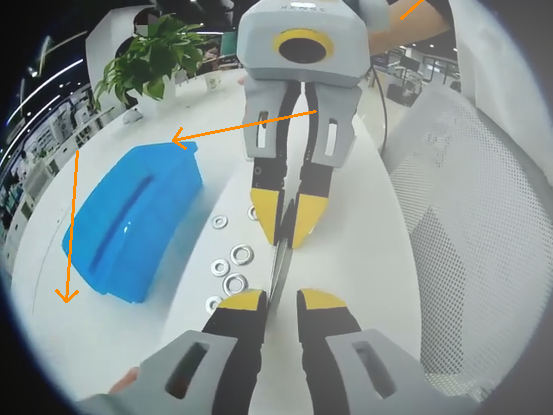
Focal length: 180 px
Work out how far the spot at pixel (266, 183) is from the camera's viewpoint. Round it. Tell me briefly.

0.13 metres.

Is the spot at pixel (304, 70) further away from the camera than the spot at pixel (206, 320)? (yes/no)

no

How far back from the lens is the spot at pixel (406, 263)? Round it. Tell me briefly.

Looks like 0.13 metres.

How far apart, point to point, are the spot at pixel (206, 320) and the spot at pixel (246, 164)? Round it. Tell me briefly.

Close to 0.18 metres.

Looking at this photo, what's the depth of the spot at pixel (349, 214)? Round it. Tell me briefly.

Around 0.17 metres.

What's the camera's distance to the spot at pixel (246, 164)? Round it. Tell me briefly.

The camera is 0.23 metres from the spot at pixel (246, 164).

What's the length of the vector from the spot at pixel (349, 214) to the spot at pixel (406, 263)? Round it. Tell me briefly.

Straight line: 0.08 metres.

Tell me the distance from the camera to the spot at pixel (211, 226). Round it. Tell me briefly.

About 0.16 metres.

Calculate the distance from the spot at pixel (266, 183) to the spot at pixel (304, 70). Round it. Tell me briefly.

I'd say 0.08 metres.

